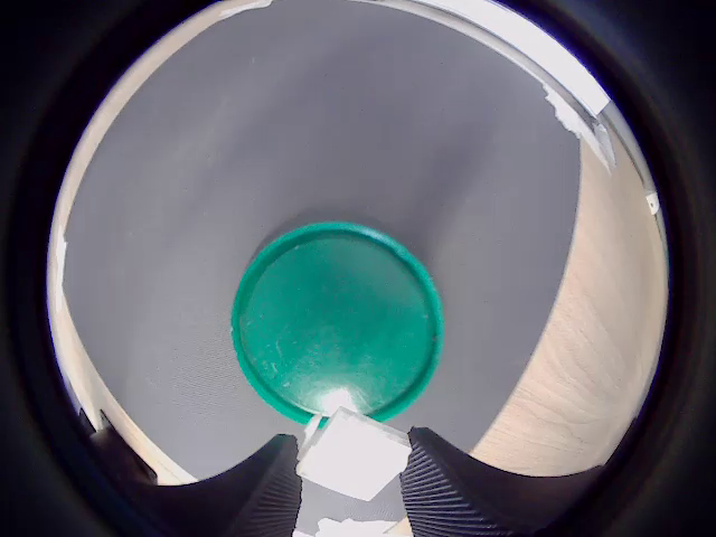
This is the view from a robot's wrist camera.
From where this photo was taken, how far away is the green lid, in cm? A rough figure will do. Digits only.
13
